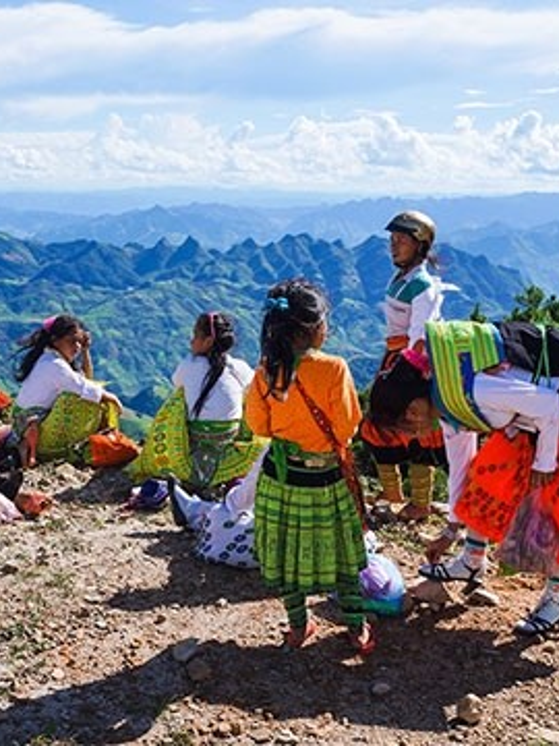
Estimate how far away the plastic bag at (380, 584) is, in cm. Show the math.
Endpoints: (381, 553), (381, 617)
Actual size ≈ 37.7 cm
Size in pixels = 617 − 553 = 64 px
Focal length ≈ 950 px
Depth = focal length × actual size / size in pixels = 950 × 37.7 / 64 = 559.6 cm
